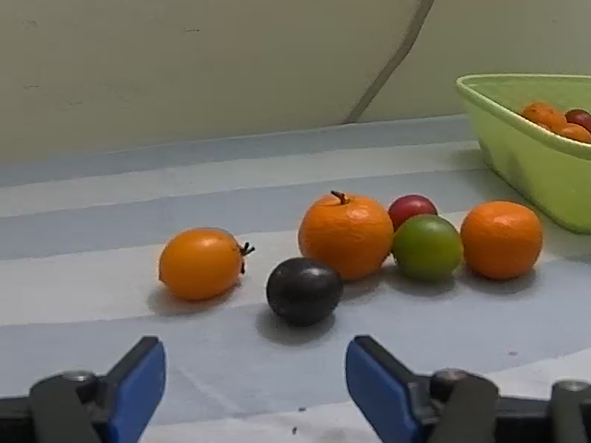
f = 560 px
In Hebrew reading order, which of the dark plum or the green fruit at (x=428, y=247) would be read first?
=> the green fruit
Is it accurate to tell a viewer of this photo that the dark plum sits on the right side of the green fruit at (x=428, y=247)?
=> no
